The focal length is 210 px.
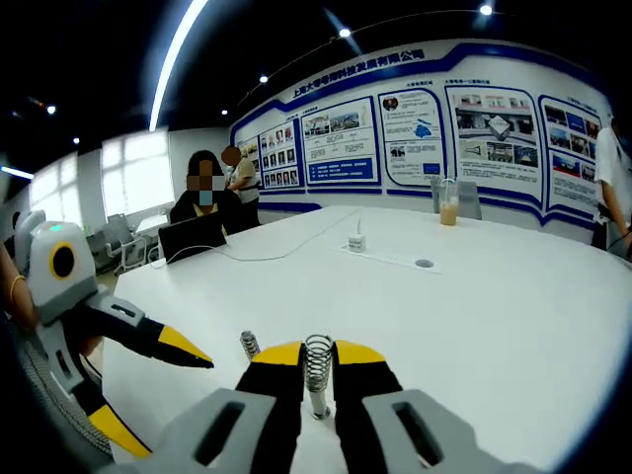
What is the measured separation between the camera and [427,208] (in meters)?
1.950

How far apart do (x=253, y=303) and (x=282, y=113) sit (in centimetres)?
337.8

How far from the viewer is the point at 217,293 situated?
1.180ft

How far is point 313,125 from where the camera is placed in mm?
2544

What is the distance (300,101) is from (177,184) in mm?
3116

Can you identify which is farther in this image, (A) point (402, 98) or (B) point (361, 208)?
(A) point (402, 98)

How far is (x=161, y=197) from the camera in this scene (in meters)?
3.408

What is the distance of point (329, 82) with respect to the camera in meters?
2.117

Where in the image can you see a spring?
[318, 375]

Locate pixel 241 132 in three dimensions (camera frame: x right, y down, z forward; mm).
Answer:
(-1686, -2407, 3802)

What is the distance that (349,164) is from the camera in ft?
7.917

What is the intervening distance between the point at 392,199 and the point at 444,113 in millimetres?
1149

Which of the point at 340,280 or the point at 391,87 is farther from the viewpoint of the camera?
the point at 391,87

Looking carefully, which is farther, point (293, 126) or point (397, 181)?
point (293, 126)

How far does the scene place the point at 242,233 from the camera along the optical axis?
31.33 inches

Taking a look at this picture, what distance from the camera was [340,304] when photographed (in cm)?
30.8

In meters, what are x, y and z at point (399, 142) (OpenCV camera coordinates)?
(0.841, -1.068, 1.885)

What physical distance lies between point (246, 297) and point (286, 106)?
3327 mm
